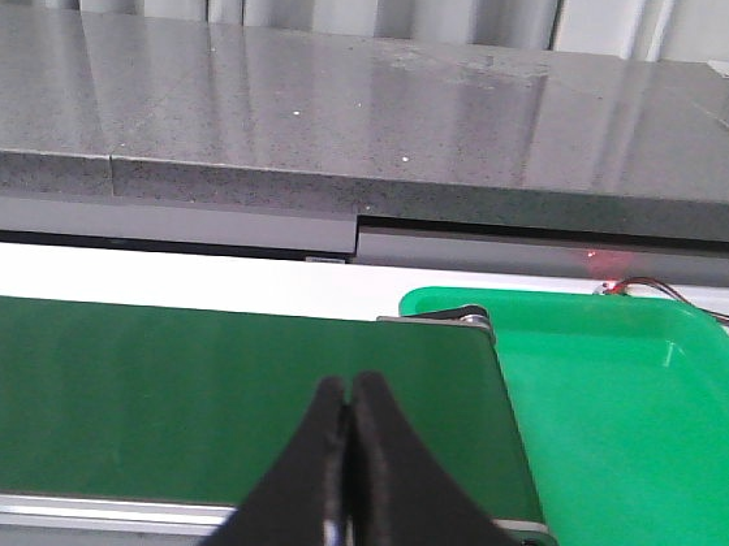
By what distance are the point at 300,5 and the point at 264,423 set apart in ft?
3.010

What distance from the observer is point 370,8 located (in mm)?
1055

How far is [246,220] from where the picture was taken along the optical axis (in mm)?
599

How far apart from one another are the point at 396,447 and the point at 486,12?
112.4 cm

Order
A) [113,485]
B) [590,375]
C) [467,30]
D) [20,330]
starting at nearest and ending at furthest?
[113,485], [20,330], [590,375], [467,30]

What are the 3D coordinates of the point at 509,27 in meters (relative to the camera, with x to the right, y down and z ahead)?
(0.253, -0.428, 1.116)

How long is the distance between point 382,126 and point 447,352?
1.182ft

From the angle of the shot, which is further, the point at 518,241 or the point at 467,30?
the point at 467,30

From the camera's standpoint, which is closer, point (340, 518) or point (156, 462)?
point (340, 518)

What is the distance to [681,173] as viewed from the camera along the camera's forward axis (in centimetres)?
64.8

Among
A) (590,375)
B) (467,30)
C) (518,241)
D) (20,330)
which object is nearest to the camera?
(20,330)

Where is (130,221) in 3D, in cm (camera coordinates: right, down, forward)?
(-21.9, -4.8, 59.7)

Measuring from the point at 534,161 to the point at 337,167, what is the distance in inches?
7.95

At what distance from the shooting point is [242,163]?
571 mm

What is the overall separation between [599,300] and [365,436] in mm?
494

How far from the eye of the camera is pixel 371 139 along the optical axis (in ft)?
2.152

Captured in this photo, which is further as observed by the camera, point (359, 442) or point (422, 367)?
point (422, 367)

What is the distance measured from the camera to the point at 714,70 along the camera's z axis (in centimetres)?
108.2

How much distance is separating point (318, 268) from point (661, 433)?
31.3 cm

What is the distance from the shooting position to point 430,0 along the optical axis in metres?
1.083

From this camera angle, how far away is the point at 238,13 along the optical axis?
106.2 centimetres

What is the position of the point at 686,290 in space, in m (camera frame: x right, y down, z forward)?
(0.310, 0.016, 0.631)

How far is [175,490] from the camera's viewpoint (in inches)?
11.88
